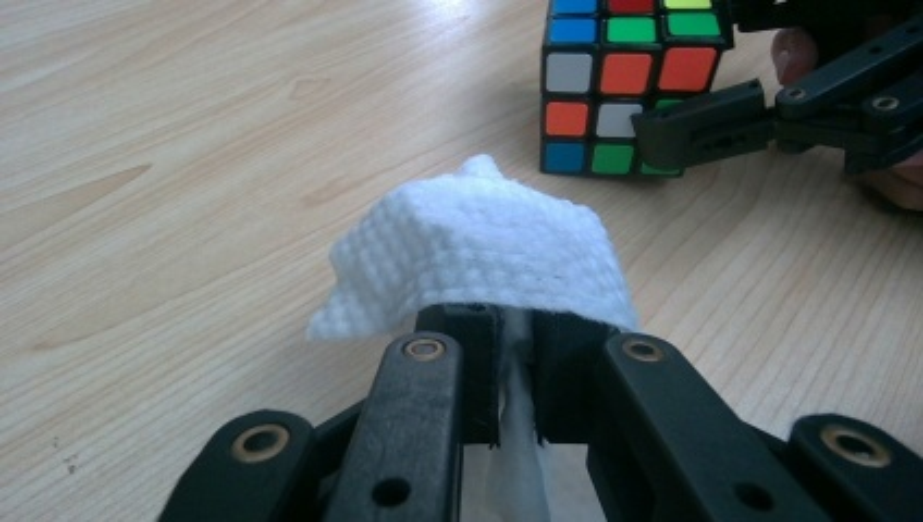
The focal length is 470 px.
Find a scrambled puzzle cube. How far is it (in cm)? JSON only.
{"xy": [632, 51], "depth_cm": 15.3}
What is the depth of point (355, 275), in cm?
10.7
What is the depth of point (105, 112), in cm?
19.4
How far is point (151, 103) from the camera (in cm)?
19.9
